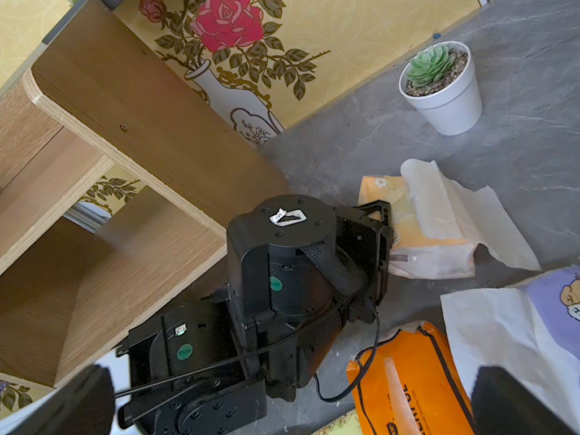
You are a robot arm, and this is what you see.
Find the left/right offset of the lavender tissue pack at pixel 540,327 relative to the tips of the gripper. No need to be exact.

19 centimeters right, more or less.

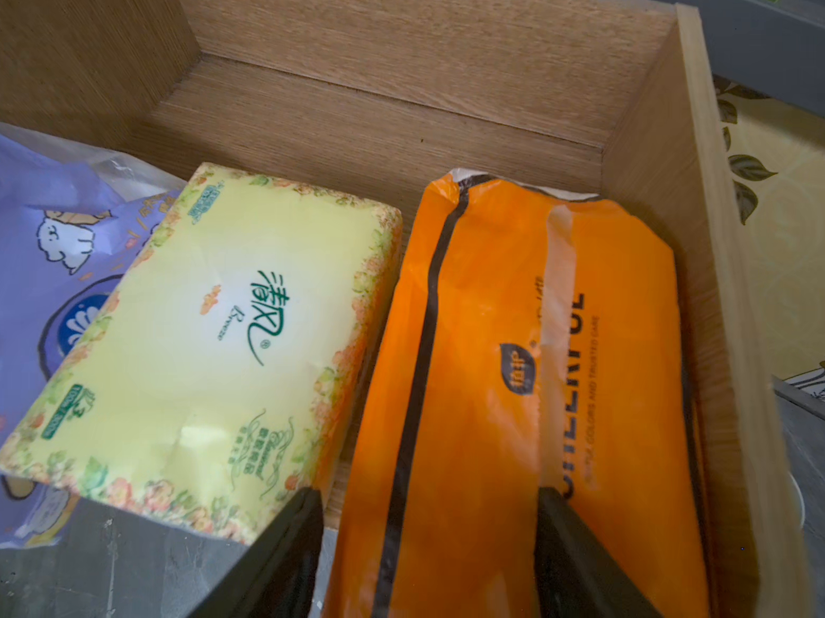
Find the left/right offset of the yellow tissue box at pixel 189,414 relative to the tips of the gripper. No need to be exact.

7 centimeters left, more or less.

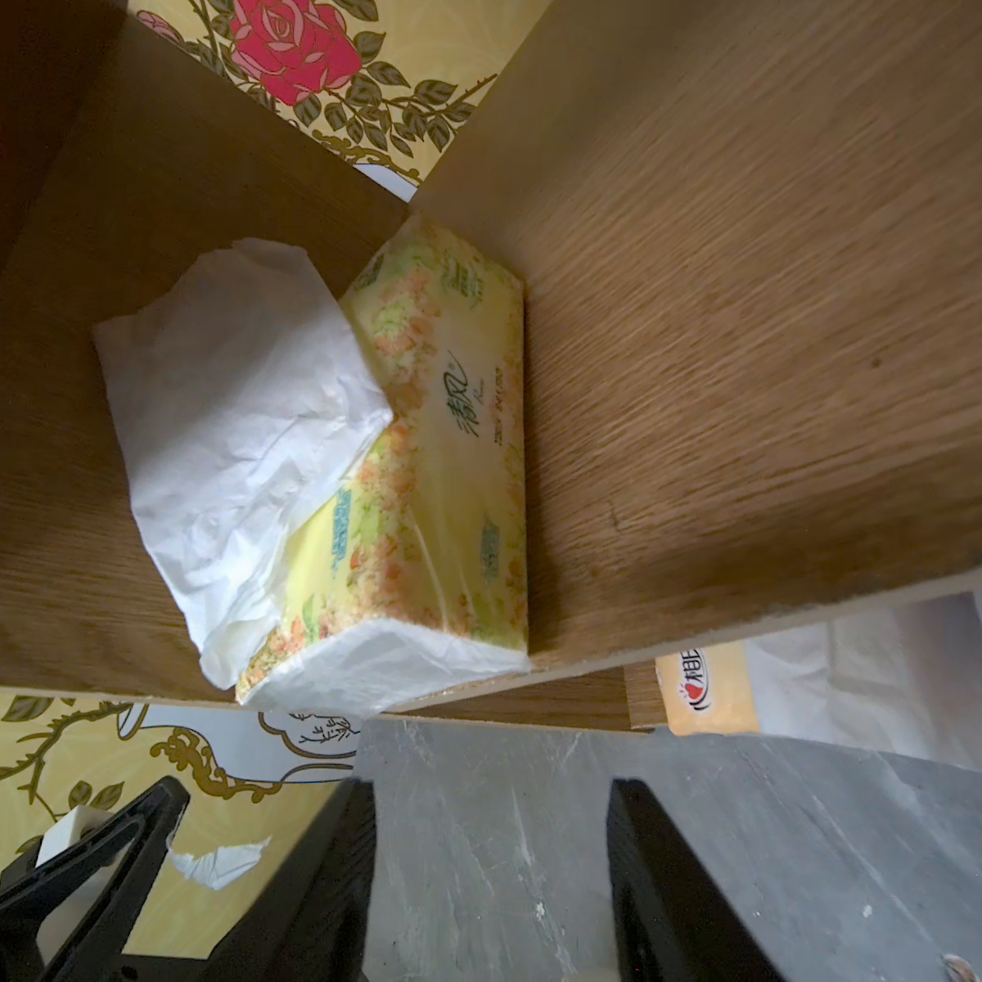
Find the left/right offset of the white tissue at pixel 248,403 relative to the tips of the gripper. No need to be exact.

7 centimeters left, more or less.

